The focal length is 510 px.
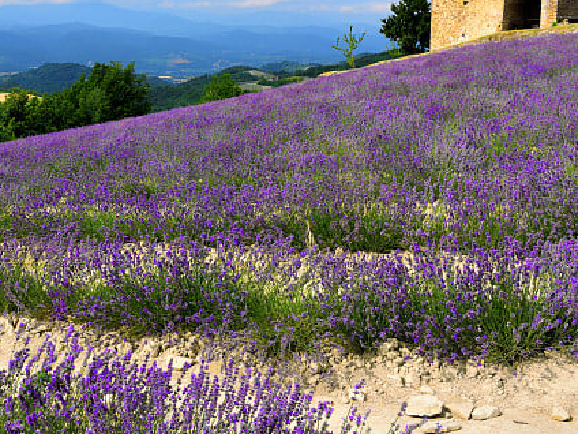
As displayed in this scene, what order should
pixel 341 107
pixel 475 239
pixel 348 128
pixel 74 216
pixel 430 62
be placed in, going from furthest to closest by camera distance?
pixel 430 62, pixel 341 107, pixel 348 128, pixel 74 216, pixel 475 239

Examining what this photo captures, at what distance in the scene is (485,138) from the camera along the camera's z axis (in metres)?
4.42

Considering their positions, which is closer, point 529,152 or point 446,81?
point 529,152

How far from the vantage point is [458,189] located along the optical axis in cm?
348

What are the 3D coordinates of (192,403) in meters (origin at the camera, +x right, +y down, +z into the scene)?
(-0.32, 0.59, 1.67)

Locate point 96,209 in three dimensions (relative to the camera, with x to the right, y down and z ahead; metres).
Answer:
(-1.52, -0.05, 3.80)

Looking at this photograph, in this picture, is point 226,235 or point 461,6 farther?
point 461,6

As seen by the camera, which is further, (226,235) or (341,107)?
(341,107)

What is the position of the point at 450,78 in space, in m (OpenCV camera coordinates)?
(2.28, -2.03, 7.66)

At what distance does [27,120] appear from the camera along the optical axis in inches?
1178

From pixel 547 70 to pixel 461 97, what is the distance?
2.12m

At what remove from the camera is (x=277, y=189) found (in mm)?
3625

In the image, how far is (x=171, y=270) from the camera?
2755mm

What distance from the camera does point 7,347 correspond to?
267cm

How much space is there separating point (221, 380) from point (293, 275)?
0.73m

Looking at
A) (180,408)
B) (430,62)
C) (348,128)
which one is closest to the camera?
(180,408)

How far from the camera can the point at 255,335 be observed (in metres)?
2.52

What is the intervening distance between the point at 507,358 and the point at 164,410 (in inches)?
60.1

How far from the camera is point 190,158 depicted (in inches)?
177

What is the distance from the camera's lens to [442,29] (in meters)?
25.4

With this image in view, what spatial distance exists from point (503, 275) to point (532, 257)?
25 centimetres

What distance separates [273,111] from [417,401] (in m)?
5.23

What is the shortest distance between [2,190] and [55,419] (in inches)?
122
